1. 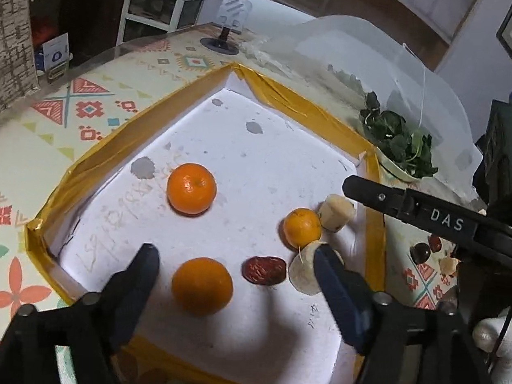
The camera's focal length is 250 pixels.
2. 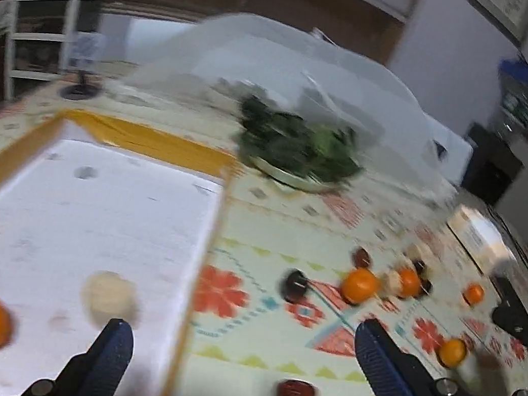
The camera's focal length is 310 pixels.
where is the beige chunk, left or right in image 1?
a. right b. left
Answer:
a
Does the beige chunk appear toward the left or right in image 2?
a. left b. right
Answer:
a
